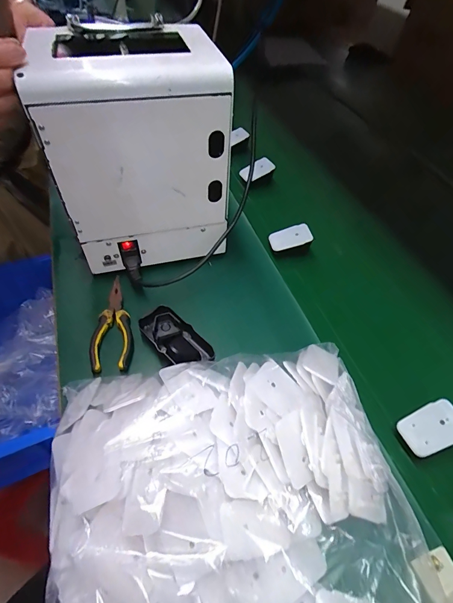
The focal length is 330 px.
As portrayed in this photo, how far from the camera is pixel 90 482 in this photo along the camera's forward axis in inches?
11.29

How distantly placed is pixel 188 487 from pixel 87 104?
37.7cm

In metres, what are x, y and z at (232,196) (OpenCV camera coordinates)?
(0.008, -0.149, 0.475)

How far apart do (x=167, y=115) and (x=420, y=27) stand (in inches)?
63.55

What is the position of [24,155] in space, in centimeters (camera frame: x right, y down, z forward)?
(-35.5, -25.7, 59.0)

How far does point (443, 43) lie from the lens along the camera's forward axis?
1304 millimetres

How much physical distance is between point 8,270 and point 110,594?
618 millimetres

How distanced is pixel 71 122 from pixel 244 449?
1.237ft

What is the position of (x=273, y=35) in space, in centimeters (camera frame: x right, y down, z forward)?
(15.9, -90.4, 113.8)

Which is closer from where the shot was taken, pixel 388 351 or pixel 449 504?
pixel 449 504

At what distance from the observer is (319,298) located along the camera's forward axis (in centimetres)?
65.5

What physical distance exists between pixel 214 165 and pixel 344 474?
37.9 cm

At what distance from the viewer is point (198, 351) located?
0.447m

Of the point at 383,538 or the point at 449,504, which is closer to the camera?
the point at 383,538

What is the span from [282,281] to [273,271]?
2.5 cm

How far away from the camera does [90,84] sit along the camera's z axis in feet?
1.085

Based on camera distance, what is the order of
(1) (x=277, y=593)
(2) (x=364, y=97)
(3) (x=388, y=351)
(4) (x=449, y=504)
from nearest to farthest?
(1) (x=277, y=593), (4) (x=449, y=504), (3) (x=388, y=351), (2) (x=364, y=97)

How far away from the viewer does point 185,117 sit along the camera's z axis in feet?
1.203

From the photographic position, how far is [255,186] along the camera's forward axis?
0.670 m

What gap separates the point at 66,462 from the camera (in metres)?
0.310

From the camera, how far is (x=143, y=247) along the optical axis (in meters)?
0.500

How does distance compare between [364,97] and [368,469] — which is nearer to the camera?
[368,469]

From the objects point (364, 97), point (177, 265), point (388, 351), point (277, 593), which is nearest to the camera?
point (277, 593)
